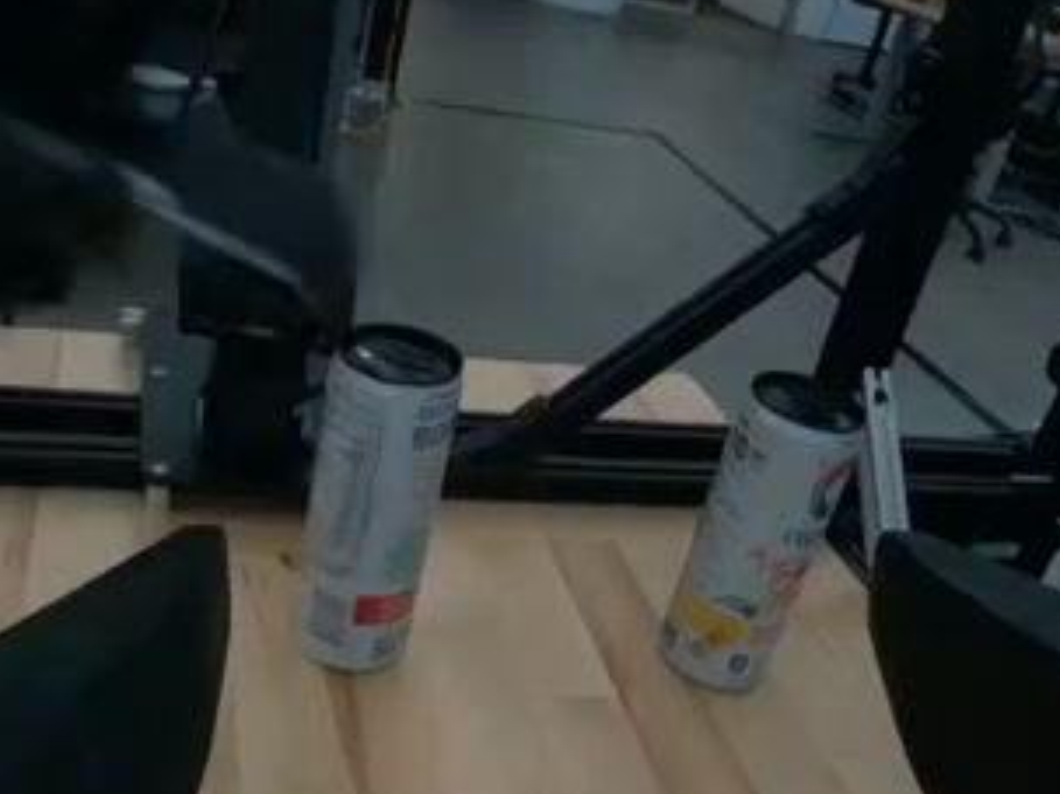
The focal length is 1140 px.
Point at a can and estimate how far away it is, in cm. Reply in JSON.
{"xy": [393, 369], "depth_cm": 46.8}
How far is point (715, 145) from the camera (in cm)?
485.9
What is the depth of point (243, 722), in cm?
49.2
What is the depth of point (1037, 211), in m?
5.047
